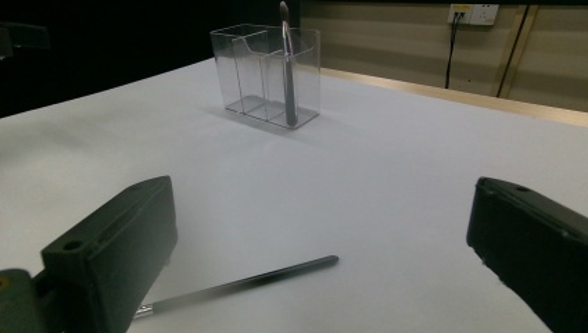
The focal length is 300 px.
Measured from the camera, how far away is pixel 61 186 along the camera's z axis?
28.6cm

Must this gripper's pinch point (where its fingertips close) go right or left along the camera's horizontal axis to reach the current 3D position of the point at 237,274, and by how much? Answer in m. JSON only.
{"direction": "left", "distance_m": 0.045}

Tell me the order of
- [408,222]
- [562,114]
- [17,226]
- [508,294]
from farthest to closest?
[562,114] → [17,226] → [408,222] → [508,294]

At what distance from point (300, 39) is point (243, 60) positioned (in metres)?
0.07

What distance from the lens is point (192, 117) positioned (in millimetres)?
403

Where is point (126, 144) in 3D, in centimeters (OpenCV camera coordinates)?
(-19.4, -2.4, 34.9)

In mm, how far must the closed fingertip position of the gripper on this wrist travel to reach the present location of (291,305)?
95

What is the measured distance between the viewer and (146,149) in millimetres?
338

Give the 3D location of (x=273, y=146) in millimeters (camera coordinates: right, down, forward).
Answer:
(-21, -21, 325)

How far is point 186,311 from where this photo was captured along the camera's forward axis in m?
0.17

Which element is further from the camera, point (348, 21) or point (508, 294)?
point (348, 21)

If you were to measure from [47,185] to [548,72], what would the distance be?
1.55 m

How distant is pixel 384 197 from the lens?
245mm

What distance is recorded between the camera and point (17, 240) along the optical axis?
0.752ft

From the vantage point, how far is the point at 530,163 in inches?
10.73

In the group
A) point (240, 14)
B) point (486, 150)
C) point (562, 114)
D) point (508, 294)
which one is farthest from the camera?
point (240, 14)

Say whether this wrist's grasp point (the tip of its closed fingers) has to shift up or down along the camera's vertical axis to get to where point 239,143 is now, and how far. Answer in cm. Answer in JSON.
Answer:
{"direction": "up", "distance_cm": 3.1}

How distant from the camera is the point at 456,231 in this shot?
0.21m

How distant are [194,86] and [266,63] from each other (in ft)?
0.74

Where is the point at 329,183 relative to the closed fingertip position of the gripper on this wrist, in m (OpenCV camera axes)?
(0.023, 0.009, 0.154)

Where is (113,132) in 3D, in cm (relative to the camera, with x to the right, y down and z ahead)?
(-22.7, -4.2, 37.7)

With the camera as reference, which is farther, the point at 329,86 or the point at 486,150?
the point at 329,86

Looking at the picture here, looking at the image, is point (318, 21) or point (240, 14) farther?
point (318, 21)

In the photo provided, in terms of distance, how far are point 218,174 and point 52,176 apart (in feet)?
0.56

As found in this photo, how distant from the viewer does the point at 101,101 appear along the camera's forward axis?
18.71 inches

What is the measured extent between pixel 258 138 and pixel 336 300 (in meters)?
0.21

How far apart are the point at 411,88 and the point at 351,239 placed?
38.1 cm
